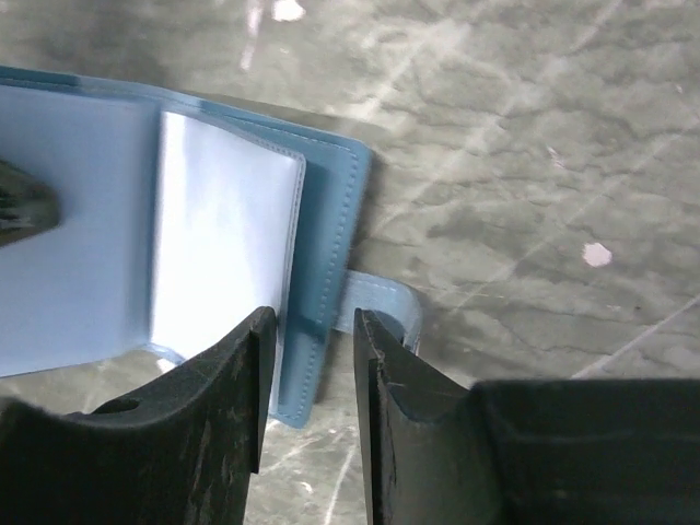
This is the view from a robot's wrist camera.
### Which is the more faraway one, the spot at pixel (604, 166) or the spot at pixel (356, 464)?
spot at pixel (356, 464)

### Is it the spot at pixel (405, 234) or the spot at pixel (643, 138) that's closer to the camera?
spot at pixel (643, 138)

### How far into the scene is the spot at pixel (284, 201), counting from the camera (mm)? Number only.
141

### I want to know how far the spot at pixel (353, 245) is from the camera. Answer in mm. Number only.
153

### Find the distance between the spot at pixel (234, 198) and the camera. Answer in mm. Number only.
144

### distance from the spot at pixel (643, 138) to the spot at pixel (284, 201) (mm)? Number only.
97

